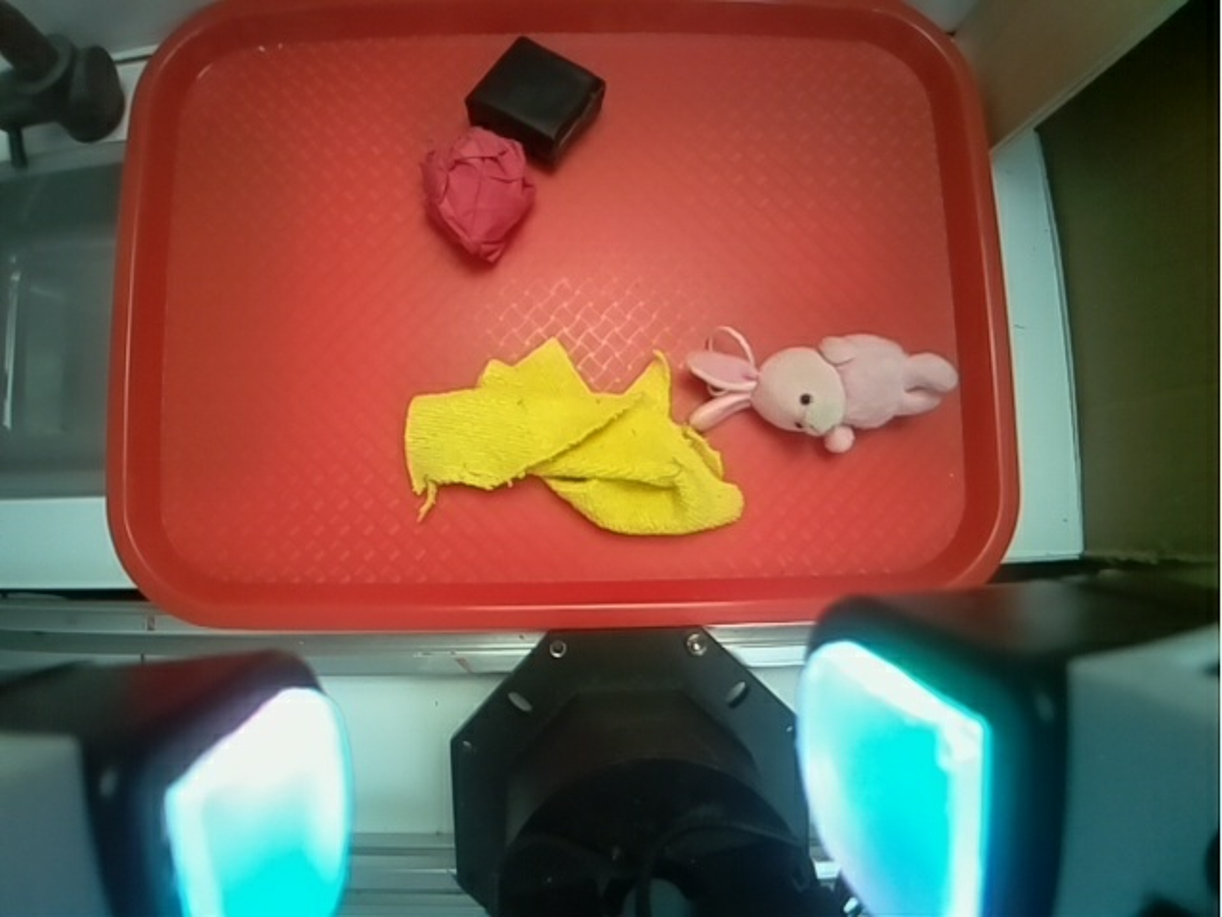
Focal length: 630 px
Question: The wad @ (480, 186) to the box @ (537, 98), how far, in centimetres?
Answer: roughly 4.7 cm

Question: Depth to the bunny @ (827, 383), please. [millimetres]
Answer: Roughly 265 mm.

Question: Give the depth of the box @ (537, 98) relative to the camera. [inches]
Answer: About 10.7 in from the camera.

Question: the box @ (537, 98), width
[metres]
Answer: Looks like 0.050 m.

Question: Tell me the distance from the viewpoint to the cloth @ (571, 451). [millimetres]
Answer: 273 mm, roughly.

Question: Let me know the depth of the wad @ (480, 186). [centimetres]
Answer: Roughly 27.1 cm.

